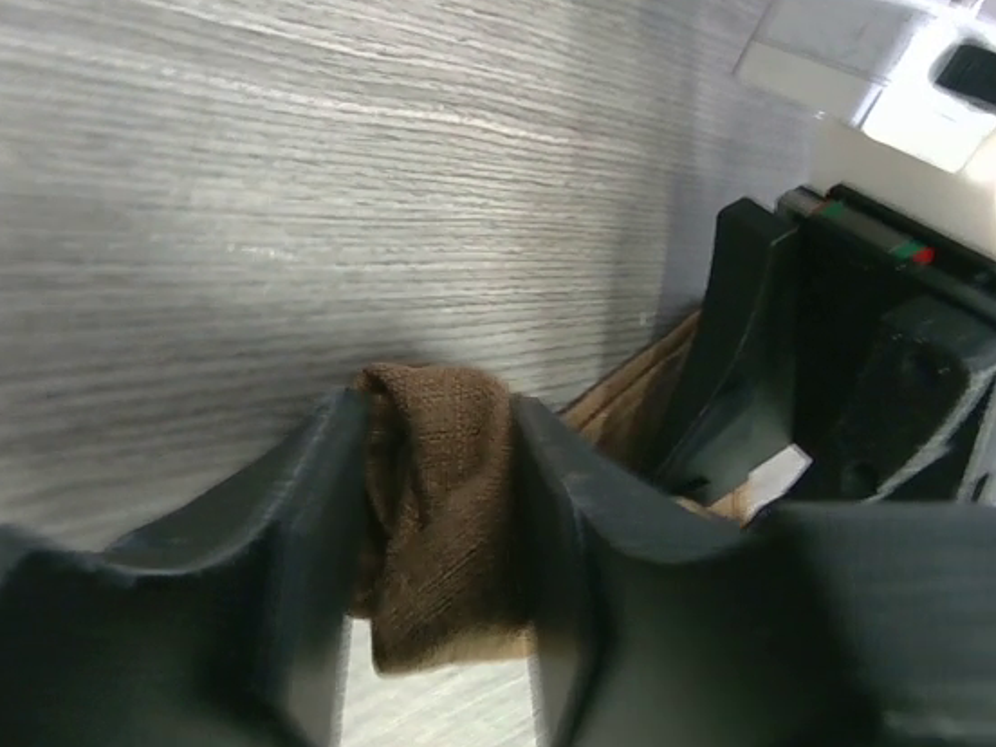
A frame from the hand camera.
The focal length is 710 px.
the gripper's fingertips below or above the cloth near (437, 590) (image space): Above.
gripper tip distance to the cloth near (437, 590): 3.8 centimeters.
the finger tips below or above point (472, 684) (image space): Above.
